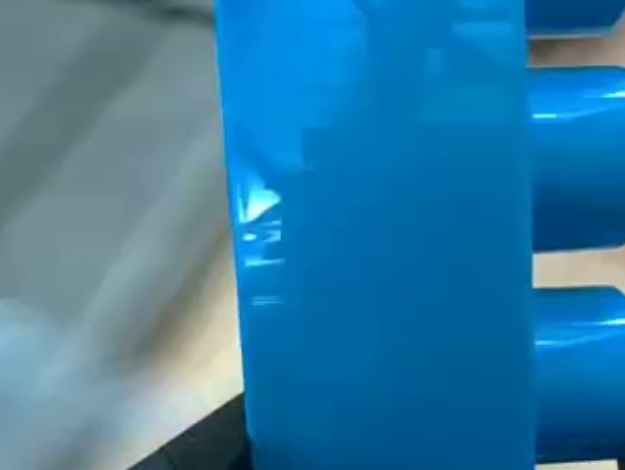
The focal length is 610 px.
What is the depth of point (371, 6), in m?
0.071
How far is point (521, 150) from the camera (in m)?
0.073
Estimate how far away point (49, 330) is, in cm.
40.4
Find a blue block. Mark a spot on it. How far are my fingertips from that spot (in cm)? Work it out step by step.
Where the fingertips would meet: pixel (451, 407), depth: about 11.0 cm
Blue block: pixel (597, 120), depth: about 7.7 cm
Forward = object depth - fingertip depth = 7.7 - 11.0 = -3.3 cm
Right of the fingertips: about 1.6 cm
Down from the fingertips: about -4.2 cm
Distance = sqrt(forward^2 + right^2 + down^2) = sqrt((-3.3)^2 + 1.6^2 + (-4.2)^2) = 5.6 cm
